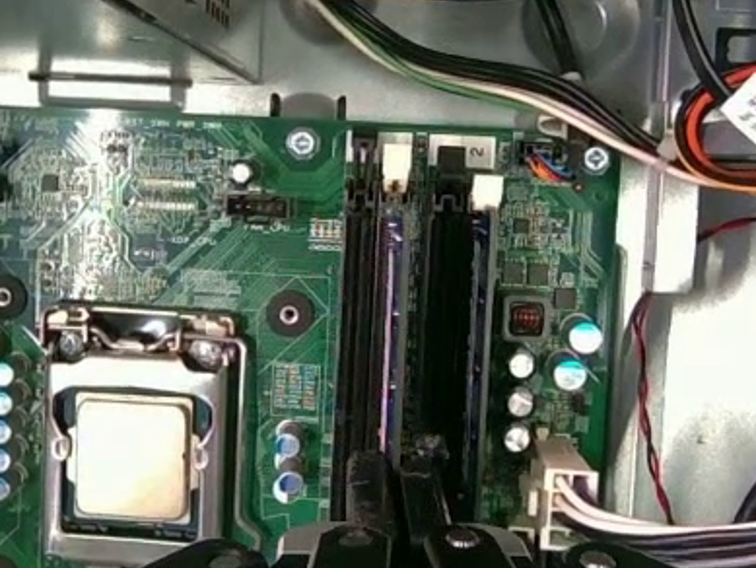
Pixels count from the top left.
**What's the actual width across the silver square processor socket?**
about 3cm

